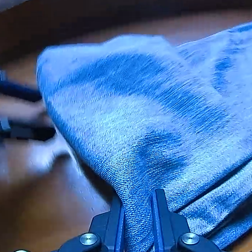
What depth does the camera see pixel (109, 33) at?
about 35.9 cm
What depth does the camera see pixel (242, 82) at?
about 24.4 cm
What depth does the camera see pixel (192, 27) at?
about 34.2 cm
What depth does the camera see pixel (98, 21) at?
about 37.2 cm
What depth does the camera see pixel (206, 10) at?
about 38.3 cm
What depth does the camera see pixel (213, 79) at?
about 24.5 cm
